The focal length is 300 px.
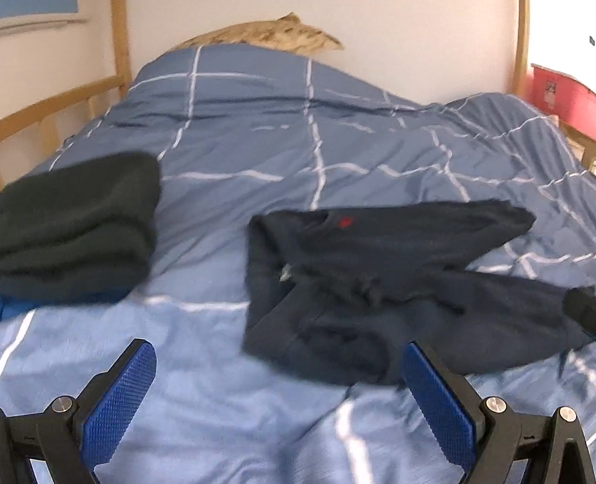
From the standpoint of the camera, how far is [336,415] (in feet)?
0.59

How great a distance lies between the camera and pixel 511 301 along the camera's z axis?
0.931ft

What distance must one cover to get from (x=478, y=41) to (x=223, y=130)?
4.164ft

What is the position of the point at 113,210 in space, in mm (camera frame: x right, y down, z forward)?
(-164, -30, 229)

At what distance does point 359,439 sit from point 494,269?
31.6 centimetres

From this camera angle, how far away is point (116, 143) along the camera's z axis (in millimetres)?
599

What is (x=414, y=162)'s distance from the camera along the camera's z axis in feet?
1.91

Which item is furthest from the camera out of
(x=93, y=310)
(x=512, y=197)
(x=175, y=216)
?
(x=512, y=197)

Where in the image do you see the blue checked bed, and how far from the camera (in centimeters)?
(233, 437), 17.3 centimeters

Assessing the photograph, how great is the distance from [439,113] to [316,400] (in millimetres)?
1167

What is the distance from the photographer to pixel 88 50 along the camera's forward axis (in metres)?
0.84

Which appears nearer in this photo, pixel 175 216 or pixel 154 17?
pixel 175 216

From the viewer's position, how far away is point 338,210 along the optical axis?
431 millimetres

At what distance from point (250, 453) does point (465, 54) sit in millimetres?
1553

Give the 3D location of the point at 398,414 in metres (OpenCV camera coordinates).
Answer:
(0.081, 0.133, 0.196)

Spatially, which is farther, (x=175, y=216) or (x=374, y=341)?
(x=175, y=216)

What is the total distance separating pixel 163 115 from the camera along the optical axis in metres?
0.72

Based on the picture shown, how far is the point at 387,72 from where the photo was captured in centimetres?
109.7
